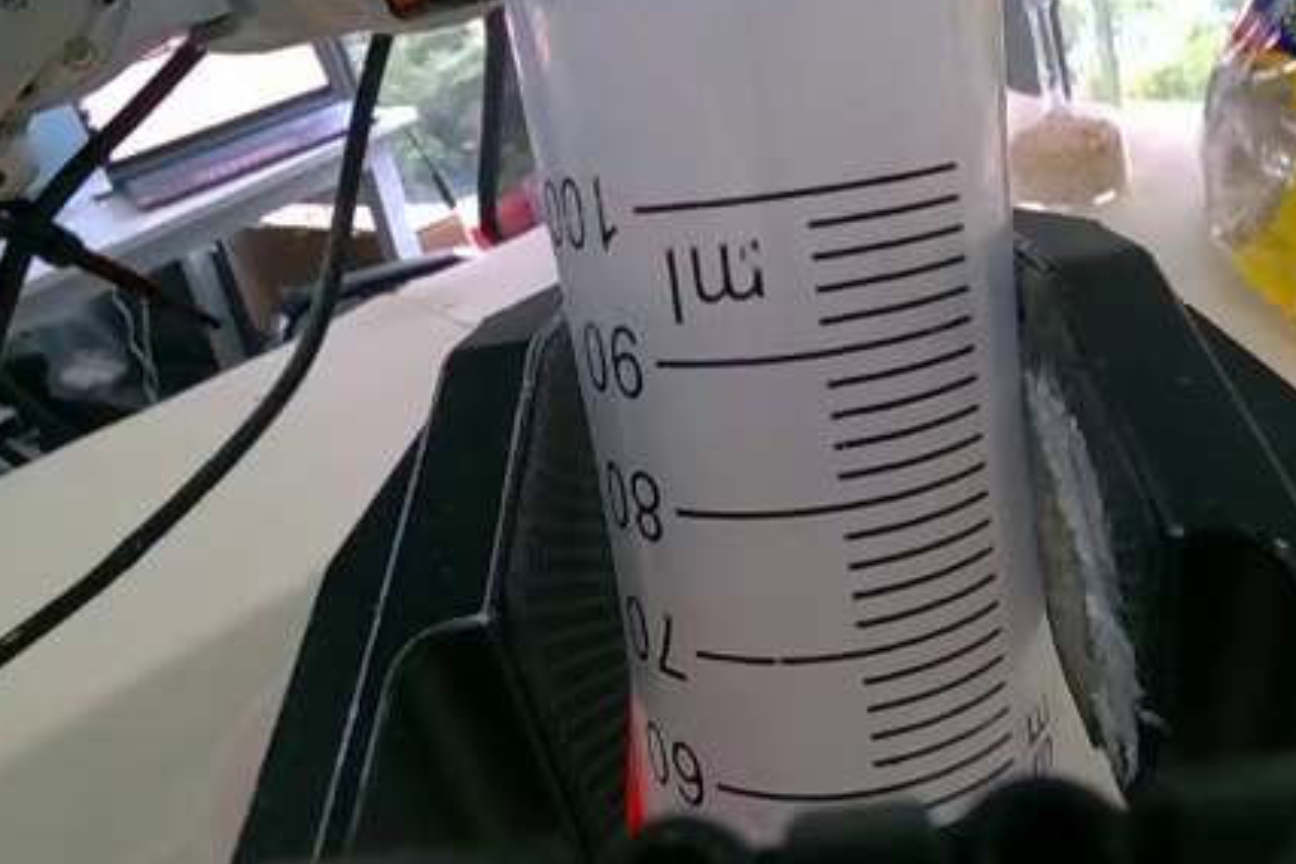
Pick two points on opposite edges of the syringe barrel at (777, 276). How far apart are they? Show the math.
Actual size ~ 3.0 cm
Edge pixels: (566, 308), (1008, 241)
Size in pixels = sqrt((1008 - 566)**2 + (308 - 241)**2) = 447 px
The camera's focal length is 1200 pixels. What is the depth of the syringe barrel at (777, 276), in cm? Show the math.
Depth = focal length * actual size / size in pixels = 1200 * 3.0 / 447 = 8.1 cm
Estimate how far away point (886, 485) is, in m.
0.078
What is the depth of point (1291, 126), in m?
0.359
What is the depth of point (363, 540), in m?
0.070
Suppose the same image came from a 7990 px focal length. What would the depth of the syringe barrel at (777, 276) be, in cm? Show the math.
Depth = focal length * actual size / size in pixels = 7990 * 3.0 / 447 = 53.6 cm
